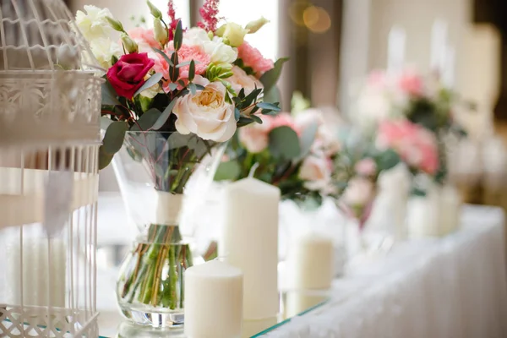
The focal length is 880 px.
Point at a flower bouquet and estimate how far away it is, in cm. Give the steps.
Position in the image: (411, 117)
Endpoints: (370, 74), (446, 176)
Apparent size = sqrt((446 - 370)^2 + (176 - 74)^2) = 127 px
True size ≈ 31.6 cm
Depth = focal length * true size / apparent size = 880 * 31.6 / 127 = 219.0 cm
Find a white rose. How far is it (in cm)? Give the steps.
Position in the image: (206, 112)
Endpoints: (182, 96), (233, 133)
Apparent size = sqrt((233 - 182)^2 + (133 - 96)^2) = 63 px
True size ≈ 7.2 cm
Depth = focal length * true size / apparent size = 880 * 7.2 / 63 = 100.6 cm
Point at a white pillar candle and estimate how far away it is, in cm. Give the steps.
Position in the image: (253, 242)
Endpoints: (247, 178), (262, 318)
Apparent size = sqrt((262 - 247)^2 + (318 - 178)^2) = 141 px
True size ≈ 18.7 cm
Depth = focal length * true size / apparent size = 880 * 18.7 / 141 = 116.7 cm
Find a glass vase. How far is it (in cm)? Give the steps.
Position in the image: (160, 220)
Endpoints: (149, 324), (170, 132)
Apparent size = sqrt((170 - 149)^2 + (324 - 132)^2) = 193 px
True size ≈ 23.7 cm
Depth = focal length * true size / apparent size = 880 * 23.7 / 193 = 108.1 cm
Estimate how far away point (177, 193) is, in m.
1.080
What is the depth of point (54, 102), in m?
0.889
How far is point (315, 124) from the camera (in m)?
1.343
